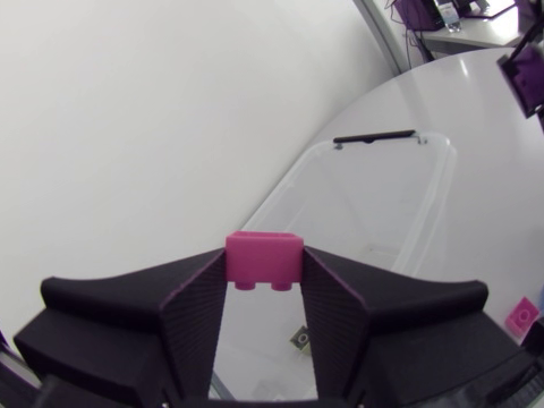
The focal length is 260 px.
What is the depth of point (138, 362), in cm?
3.2
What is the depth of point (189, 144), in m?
0.58
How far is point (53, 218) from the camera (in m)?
0.40
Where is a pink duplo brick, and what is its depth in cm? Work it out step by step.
Position in the image: (263, 253)
Edges: (263, 281), (264, 232)
Span in the image = √((264 - 263)² + (281 - 232)²) = 49 px
Actual span ≈ 2.1 cm
Distance from the camera = focal length · actual span / span in the image = 260 · 2.1 / 49 = 11.1 cm
